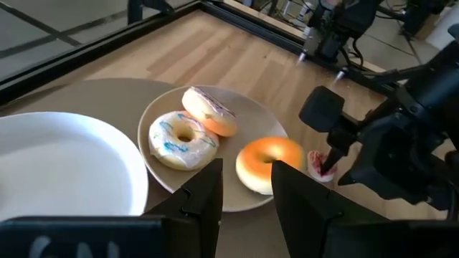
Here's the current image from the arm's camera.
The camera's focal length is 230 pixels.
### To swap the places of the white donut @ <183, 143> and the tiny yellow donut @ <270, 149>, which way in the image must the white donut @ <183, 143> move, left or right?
right

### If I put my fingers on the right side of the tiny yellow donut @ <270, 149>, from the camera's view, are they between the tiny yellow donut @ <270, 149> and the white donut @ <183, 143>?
no

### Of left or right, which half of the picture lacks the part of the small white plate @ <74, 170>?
right

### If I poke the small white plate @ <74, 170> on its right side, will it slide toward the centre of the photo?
no

